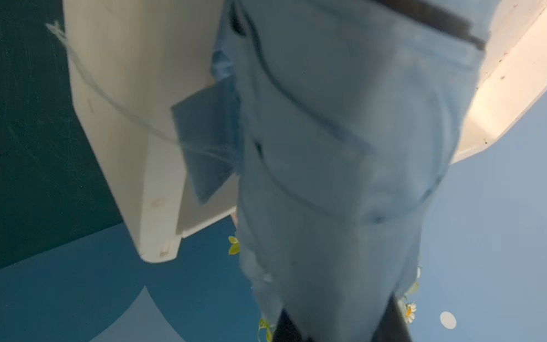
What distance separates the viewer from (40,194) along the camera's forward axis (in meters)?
0.44

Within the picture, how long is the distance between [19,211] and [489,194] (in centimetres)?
54.1

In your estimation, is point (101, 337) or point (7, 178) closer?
point (7, 178)

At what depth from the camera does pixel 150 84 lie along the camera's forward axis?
110 mm

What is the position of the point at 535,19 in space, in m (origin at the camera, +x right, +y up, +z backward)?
(0.215, 0.115, -0.265)

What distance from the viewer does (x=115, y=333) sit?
1.702ft

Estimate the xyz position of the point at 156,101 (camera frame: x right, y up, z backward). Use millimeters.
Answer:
(-34, 20, -113)

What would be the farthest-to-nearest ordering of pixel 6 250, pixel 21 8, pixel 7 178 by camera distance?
1. pixel 6 250
2. pixel 7 178
3. pixel 21 8

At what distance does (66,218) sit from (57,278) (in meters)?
0.07

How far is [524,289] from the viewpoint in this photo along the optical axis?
45.4 centimetres

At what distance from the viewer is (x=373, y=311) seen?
77mm

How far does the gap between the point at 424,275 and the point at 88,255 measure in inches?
17.91

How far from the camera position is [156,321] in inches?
21.34

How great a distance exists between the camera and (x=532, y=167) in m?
0.42

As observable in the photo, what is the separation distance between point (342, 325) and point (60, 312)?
51.3 cm

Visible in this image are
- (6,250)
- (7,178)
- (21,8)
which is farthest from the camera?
(6,250)

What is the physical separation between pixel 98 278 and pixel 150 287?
0.210ft

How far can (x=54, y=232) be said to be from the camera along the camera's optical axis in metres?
0.50

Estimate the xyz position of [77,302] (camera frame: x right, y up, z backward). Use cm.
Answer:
(-23.1, -14.1, -51.8)

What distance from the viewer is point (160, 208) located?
149 mm

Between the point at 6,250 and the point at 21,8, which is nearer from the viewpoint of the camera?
the point at 21,8

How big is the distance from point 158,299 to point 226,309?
92 millimetres
